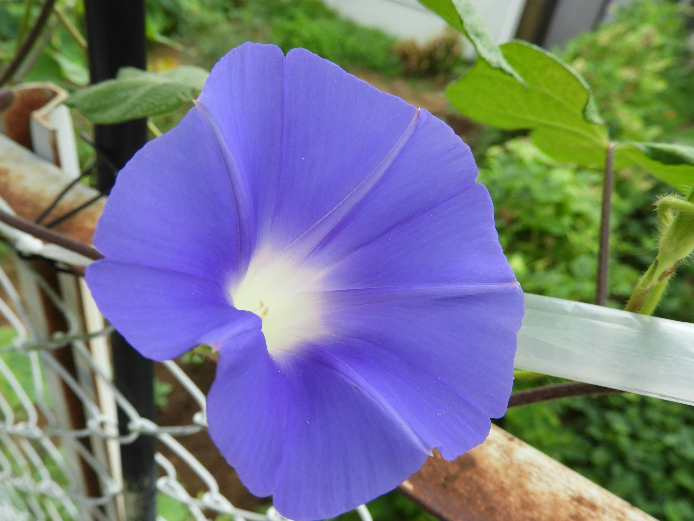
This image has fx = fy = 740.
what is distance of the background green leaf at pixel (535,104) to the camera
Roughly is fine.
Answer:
Approx. 21 cm.
